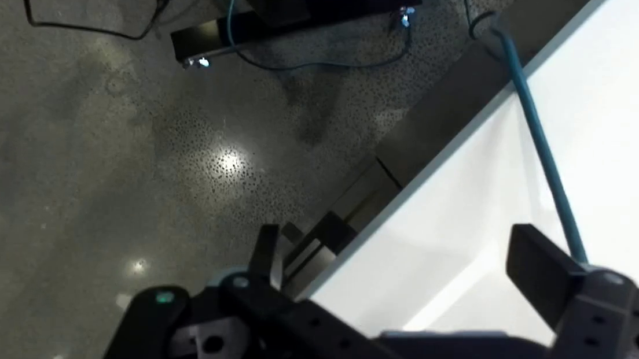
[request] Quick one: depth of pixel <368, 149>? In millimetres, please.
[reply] 1170 millimetres.
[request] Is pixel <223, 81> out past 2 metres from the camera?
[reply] Nope.
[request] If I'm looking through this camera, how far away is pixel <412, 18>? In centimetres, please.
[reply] 110.5 centimetres.
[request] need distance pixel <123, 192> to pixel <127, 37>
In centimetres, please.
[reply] 44.3 centimetres.
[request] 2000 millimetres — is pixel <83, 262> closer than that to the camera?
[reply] Yep.
